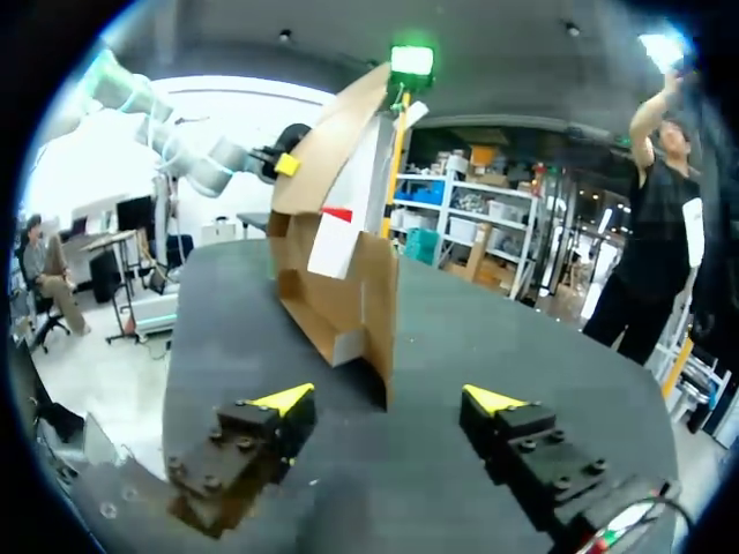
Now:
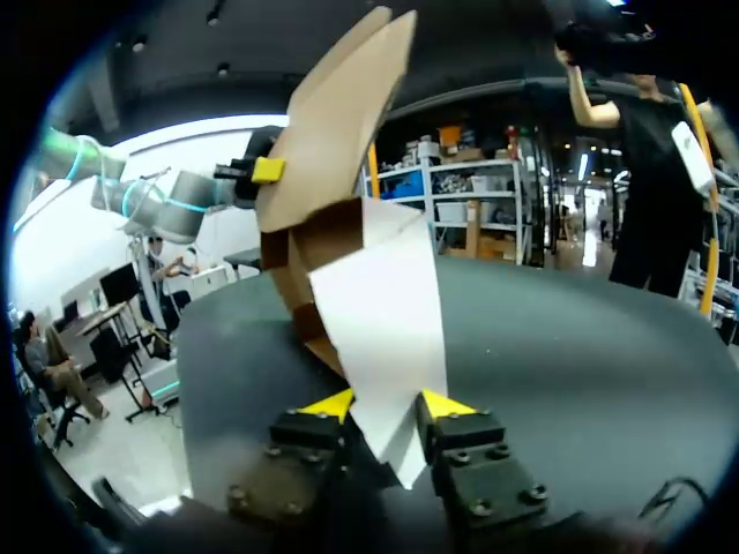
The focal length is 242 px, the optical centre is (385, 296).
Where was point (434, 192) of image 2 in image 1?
[452, 205]
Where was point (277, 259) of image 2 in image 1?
[277, 232]
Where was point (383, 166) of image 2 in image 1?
[411, 168]
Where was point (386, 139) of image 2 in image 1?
[420, 143]
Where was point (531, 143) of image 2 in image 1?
[556, 184]
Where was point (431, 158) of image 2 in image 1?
[457, 173]
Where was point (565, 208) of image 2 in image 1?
[576, 255]
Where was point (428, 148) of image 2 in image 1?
[458, 162]
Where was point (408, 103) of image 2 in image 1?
[448, 114]
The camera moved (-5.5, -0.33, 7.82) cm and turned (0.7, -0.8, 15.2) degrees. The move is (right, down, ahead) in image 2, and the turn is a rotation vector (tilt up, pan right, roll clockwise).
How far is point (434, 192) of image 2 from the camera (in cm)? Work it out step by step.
Match in image 1: (452, 205)
Lens distortion: too large to triangulate
Depth by eye ≈ 281.5 cm
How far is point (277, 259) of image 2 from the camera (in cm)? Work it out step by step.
Match in image 1: (277, 232)
Lens distortion: too large to triangulate
Depth by eye ≈ 26.6 cm
